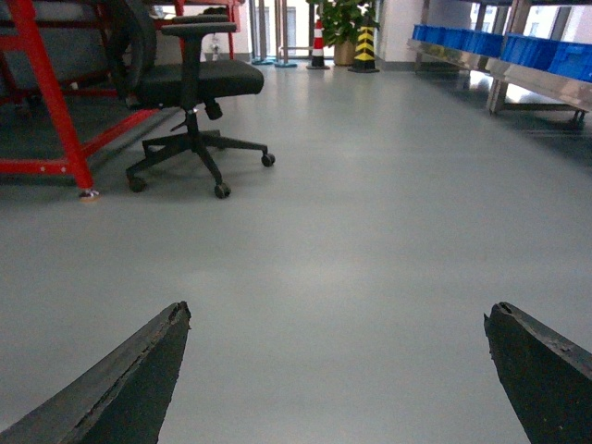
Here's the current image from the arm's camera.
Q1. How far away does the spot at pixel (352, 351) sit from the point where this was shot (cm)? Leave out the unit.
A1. 81.8

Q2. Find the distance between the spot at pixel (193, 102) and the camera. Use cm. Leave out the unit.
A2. 132.2

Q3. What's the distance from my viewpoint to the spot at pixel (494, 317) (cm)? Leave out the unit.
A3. 9.6

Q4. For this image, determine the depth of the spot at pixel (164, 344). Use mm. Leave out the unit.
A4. 87

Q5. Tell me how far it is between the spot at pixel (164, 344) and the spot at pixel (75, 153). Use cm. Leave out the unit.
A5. 153.9

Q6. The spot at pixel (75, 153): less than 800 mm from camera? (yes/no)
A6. No

